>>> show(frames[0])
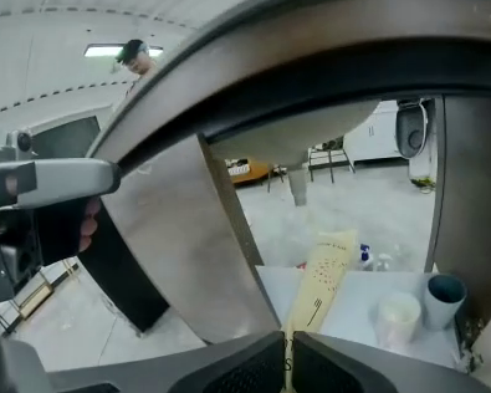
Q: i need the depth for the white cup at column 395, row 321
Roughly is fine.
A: around 0.2 m
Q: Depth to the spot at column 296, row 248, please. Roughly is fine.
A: around 1.1 m
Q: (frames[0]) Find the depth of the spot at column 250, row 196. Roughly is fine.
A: around 2.8 m
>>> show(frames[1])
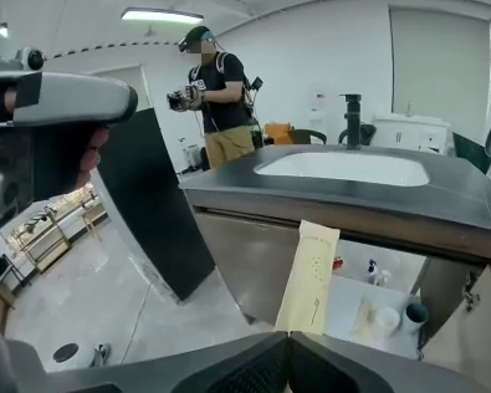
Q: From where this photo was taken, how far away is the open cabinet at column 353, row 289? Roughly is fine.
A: around 0.6 m
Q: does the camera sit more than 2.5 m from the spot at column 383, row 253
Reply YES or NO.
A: NO
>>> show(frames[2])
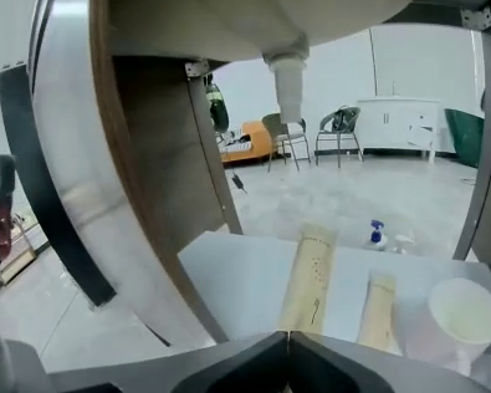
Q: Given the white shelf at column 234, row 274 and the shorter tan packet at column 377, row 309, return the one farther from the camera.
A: the white shelf
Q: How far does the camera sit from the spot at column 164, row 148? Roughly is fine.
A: around 0.5 m
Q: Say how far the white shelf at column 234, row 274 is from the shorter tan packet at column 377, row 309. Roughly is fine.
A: around 0.3 m
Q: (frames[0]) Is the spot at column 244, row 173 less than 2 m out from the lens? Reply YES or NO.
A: NO
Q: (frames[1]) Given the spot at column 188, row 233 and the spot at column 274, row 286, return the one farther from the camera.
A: the spot at column 188, row 233
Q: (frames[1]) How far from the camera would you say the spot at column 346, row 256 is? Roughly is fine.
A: around 1.1 m
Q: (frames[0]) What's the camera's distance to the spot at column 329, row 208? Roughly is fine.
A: around 1.5 m
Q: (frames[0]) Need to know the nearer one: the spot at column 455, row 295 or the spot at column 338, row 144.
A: the spot at column 455, row 295
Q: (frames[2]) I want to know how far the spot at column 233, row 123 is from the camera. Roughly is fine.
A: around 3.6 m
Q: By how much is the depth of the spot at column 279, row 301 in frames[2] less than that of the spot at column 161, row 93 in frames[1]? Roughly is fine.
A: 3.7 m
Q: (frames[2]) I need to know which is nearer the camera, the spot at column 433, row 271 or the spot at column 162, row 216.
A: the spot at column 433, row 271
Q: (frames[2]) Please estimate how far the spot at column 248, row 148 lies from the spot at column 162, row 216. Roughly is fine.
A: around 2.6 m
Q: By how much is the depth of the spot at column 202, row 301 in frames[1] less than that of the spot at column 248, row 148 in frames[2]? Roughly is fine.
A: 1.9 m
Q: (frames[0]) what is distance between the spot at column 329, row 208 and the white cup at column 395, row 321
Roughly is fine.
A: around 1.4 m
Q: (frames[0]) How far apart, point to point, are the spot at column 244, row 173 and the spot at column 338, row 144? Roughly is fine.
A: around 1.5 m
